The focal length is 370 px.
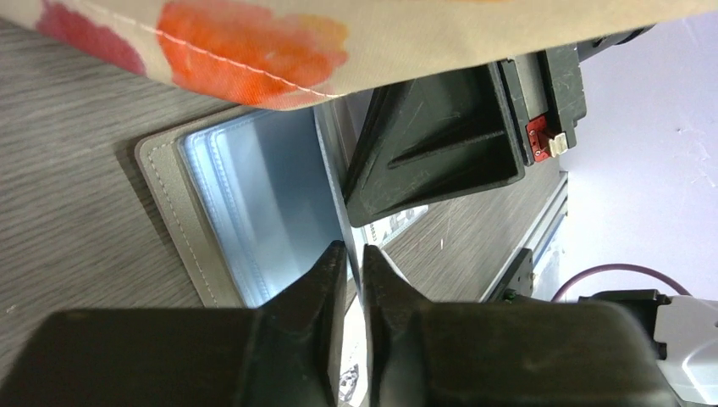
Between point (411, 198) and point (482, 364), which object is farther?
point (411, 198)

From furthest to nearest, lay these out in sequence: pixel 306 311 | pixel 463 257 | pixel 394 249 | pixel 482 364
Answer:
pixel 463 257 → pixel 394 249 → pixel 306 311 → pixel 482 364

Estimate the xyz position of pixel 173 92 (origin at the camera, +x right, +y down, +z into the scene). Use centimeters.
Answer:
(-6.4, -3.9, 12.6)

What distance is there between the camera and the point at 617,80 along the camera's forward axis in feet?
1.562

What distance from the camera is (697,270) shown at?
20.73 inches

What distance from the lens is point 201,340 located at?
0.104 feet

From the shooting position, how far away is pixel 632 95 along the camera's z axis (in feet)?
1.557

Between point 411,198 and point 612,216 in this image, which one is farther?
point 612,216

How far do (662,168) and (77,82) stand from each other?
0.633 meters

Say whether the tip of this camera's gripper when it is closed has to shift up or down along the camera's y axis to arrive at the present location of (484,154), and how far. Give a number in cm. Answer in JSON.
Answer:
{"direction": "up", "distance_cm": 3.9}

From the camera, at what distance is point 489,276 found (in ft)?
1.222

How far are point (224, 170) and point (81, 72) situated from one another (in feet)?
0.170

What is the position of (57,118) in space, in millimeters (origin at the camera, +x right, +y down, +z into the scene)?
(-85, -25, 103)

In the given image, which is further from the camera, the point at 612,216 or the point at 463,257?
the point at 612,216

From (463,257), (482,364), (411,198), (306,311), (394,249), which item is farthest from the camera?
(463,257)

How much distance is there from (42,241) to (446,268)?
0.836 feet

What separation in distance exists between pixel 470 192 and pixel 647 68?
1.515 ft

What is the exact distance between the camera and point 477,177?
0.154 m

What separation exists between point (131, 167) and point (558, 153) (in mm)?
151

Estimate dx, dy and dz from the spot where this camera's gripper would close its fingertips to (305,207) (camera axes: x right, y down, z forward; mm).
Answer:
(-23, -17, 25)

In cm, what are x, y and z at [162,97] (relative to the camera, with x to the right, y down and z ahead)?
(-6.6, -3.7, 12.3)

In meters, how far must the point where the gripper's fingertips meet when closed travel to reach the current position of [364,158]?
0.039

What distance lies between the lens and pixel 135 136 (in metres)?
0.118

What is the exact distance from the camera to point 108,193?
4.50 inches

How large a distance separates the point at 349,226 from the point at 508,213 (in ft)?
0.891

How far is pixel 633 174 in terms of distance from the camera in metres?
0.521

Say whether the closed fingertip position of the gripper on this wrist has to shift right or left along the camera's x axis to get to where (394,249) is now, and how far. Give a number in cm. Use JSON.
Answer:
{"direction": "right", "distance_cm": 2.6}
